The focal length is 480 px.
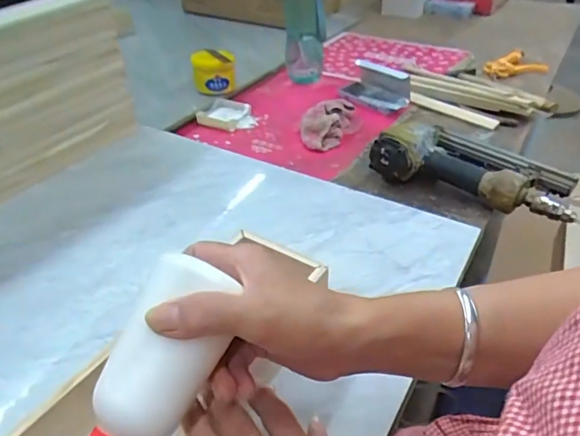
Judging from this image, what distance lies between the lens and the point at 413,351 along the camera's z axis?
11.29 inches

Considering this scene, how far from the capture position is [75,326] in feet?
1.48

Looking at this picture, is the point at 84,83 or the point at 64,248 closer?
the point at 64,248

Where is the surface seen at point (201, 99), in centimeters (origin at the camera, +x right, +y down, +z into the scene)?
(-16.3, -21.8, 87.8)

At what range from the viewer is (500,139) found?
29.94 inches

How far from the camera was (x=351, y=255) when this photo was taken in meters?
0.53

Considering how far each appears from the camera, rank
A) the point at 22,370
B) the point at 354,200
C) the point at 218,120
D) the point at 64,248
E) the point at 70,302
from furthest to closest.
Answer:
the point at 218,120, the point at 354,200, the point at 64,248, the point at 70,302, the point at 22,370

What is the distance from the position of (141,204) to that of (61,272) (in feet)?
0.45

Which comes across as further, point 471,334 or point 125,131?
point 125,131

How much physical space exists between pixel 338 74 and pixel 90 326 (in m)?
0.75

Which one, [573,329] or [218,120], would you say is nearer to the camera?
[573,329]

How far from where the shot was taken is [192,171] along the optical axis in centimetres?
68.3

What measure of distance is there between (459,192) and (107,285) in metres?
0.44

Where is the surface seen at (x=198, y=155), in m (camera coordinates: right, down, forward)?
(-0.137, -0.094, 0.713)

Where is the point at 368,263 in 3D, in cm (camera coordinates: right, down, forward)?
(8.6, 4.9, 52.0)

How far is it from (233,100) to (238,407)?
679 millimetres

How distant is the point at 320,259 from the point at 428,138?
0.26 m

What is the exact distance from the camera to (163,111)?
0.86m

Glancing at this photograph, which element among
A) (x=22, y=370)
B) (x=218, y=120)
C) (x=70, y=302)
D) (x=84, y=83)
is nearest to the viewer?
(x=22, y=370)

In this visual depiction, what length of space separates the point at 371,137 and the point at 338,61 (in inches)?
14.57

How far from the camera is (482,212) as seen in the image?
600 mm

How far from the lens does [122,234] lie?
56.4 cm

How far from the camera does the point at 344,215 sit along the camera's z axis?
0.59 meters
